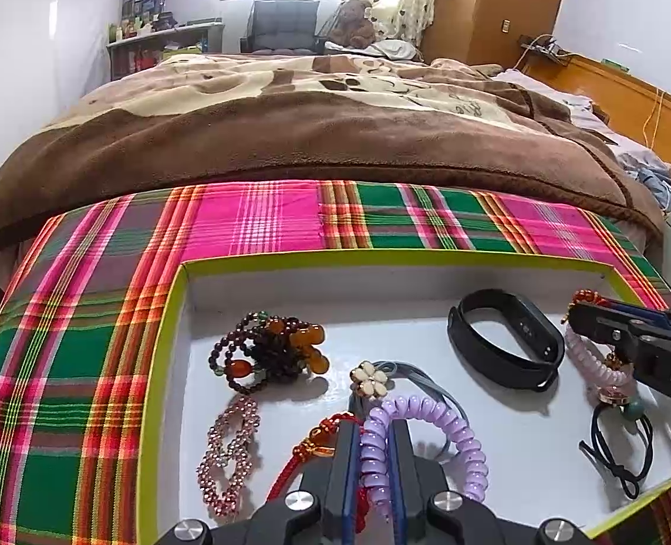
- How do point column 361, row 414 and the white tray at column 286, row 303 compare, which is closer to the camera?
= point column 361, row 414
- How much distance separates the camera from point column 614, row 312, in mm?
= 147
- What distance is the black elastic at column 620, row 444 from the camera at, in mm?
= 131
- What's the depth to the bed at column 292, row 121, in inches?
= 24.6
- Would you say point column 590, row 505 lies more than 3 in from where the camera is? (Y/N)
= Y
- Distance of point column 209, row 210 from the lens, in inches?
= 10.4
